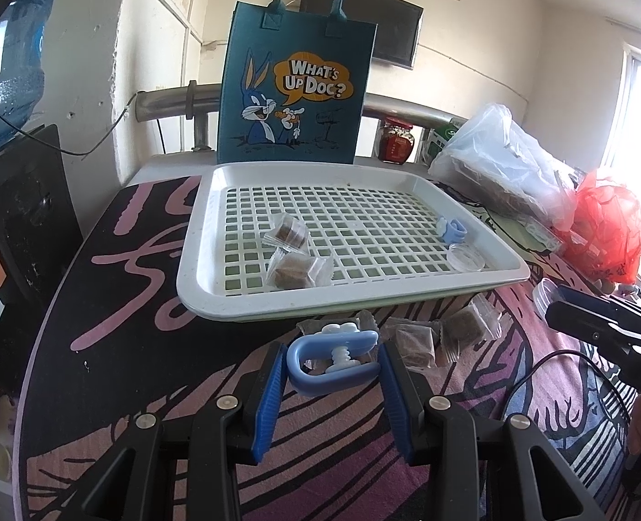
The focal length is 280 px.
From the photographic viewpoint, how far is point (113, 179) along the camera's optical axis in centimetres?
35.7

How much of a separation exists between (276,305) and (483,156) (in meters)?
0.524

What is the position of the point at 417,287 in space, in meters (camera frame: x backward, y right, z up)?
(-0.178, 0.064, -0.017)

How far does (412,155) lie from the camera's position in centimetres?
64.2

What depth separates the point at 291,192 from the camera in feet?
1.102

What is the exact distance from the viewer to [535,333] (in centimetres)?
20.3

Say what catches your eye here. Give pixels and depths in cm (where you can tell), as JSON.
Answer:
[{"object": "white screw", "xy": [342, 355], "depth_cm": 11.2}, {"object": "clear round dish", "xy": [544, 291]}, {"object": "clear round lid", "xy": [465, 257]}, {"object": "teal cartoon rabbit tote bag", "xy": [292, 93], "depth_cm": 42.3}]

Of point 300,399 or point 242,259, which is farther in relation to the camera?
point 242,259

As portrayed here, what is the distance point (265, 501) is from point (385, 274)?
18.5 cm

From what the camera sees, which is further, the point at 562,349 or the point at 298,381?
the point at 562,349

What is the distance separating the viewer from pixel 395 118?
22.79 inches

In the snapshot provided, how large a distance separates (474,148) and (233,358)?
565 millimetres

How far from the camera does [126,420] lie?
0.355 feet

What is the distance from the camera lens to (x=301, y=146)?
0.475m

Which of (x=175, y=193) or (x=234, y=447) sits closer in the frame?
(x=234, y=447)

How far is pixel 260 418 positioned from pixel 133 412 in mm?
104

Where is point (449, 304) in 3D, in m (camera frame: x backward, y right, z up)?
(-0.224, 0.112, -0.037)

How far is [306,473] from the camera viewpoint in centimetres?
10.7
